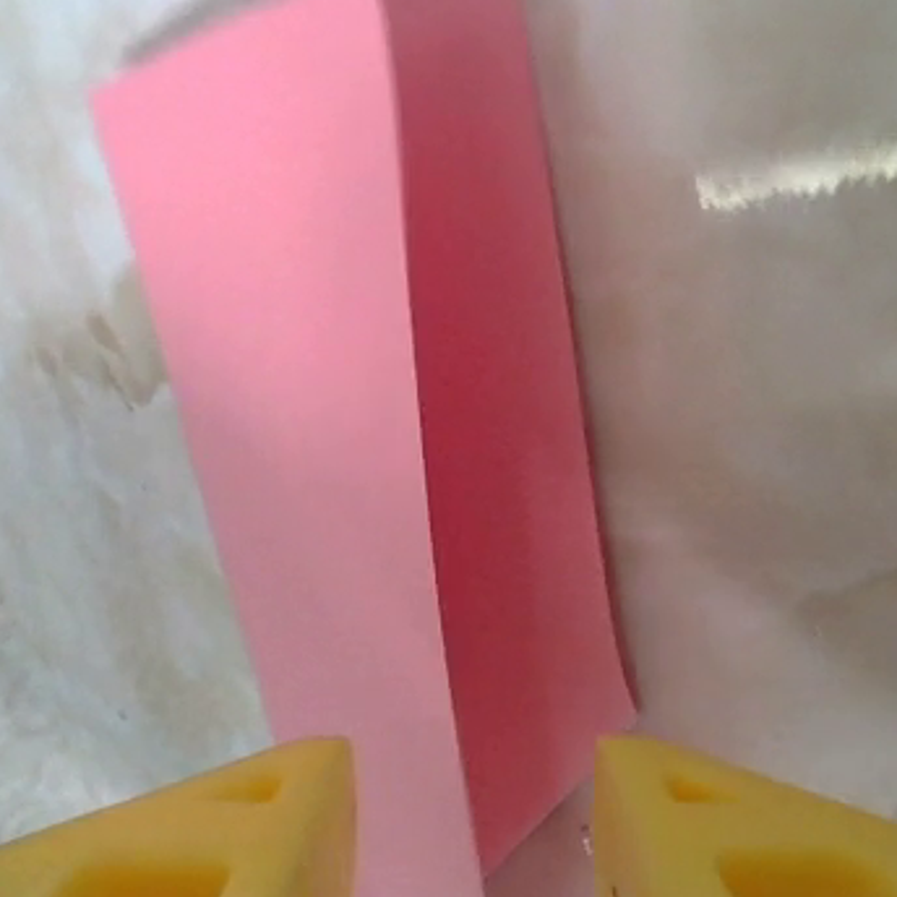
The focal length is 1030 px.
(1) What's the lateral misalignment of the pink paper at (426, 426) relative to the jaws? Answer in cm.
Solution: Left: 0.6 cm.
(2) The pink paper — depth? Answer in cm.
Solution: 12.1 cm.
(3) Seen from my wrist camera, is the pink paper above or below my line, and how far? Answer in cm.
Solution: Up: 1.7 cm.
